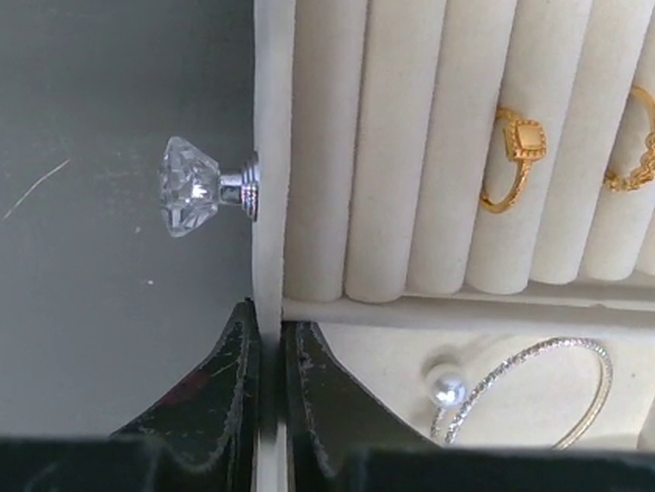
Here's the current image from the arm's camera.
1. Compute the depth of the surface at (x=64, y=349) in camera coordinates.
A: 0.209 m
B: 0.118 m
A
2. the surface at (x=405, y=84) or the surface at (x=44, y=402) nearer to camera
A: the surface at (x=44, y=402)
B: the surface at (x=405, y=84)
B
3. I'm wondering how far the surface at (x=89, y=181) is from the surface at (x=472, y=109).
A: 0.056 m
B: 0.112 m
B
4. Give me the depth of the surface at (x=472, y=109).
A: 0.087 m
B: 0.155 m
B
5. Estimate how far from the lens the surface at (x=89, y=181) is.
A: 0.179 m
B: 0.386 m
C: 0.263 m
A
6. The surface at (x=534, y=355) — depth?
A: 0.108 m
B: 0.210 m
B
